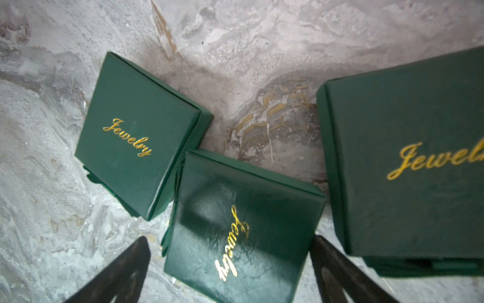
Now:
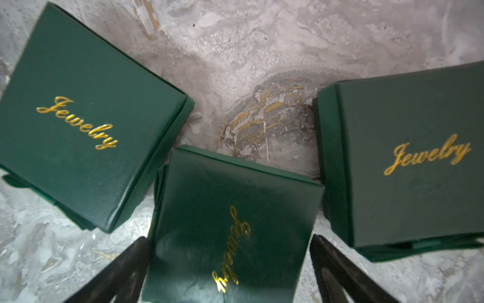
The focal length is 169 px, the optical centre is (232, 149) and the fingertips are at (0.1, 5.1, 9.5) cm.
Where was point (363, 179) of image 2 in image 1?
[359, 183]
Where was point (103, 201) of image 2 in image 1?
[144, 196]
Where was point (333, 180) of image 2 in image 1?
[331, 183]
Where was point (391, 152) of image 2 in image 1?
[396, 154]
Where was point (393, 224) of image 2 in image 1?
[401, 235]
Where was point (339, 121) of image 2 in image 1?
[330, 123]
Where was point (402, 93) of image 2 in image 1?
[409, 86]
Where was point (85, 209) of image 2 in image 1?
[132, 201]
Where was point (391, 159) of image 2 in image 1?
[397, 162]
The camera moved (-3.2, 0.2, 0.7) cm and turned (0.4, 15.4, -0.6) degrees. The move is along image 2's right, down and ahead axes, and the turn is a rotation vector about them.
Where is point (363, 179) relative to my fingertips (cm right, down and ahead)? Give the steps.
Same point in image 1: (359, 183)
Lens distortion: small
With the camera's turn undone = (359, 183) rotated by (-0.4, -15.4, 0.6) degrees = (298, 180)
Shift in x = 298 - 363 = -65 px
Pixels from centre = 298 - 232 = 66 px
Depth = (focal length × move right - pixels from centre × move ahead) / shift = (169 × (-3.2) - 66 × 0.7) / (-65) = (-540.8 - 46.2) / (-65) = -587 / (-65) = 9.0 cm
Right of the camera = (x - centre x) × depth / focal length = (363 - 232) × 9.0 / 169 = 7.0 cm
Down from the camera = (y - centre y) × depth / focal length = (179 - 149) × 9.0 / 169 = 1.6 cm
From the fingertips = (right, down, depth) - fingertips = (7.0, 1.6, 9.0) - (0.1, 5.1, 9.5) = (6.9, -3.5, -0.5) cm
If I closed now, would that point be between the fingertips? no
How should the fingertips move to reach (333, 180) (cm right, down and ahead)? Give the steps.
Same point in image 1: (331, 183)
Lens distortion: small
With the camera's turn undone = (331, 183) rotated by (-0.4, -15.4, 0.6) degrees = (277, 181)
Shift in x = 277 - 333 = -56 px
Pixels from centre = 277 - 232 = 45 px
Depth = (focal length × move right - pixels from centre × move ahead) / shift = (169 × (-3.2) - 45 × 0.7) / (-56) = (-540.8 - 31.5) / (-56) = -572.3 / (-56) = 10.2 cm
Right of the camera ≈ 6.1 cm
Down from the camera ≈ 1.7 cm
From the fingertips = (right, down, depth) - fingertips = (6.1, 1.7, 10.2) - (0.1, 5.1, 9.5) = (6.0, -3.4, 0.7) cm
If I closed now, would that point be between the fingertips? no
